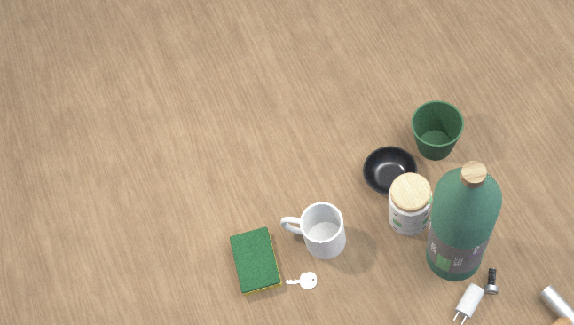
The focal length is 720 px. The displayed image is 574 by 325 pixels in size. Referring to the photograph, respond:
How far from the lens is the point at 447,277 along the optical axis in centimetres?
110.4

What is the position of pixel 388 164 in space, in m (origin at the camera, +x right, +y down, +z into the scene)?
(0.171, 0.004, 1.213)

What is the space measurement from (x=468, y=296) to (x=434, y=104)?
1.031 ft

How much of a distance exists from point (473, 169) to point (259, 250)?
0.420 m

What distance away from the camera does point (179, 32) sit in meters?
1.395

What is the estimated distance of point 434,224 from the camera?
97.4 cm

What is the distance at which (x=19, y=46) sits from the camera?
1429 millimetres

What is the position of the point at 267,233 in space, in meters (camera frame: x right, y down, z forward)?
(-0.031, 0.115, 1.164)

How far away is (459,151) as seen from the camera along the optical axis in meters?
1.211

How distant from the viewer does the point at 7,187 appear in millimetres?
1293

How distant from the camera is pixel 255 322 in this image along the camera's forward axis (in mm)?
1129

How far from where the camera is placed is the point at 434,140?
4.006ft

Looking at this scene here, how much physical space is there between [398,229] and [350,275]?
0.347ft

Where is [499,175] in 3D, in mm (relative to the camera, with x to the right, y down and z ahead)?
(352, 21, 1182)

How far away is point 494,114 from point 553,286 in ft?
1.043

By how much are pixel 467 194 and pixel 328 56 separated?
52.8cm

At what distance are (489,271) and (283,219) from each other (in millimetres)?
329

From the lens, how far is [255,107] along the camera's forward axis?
1301 millimetres
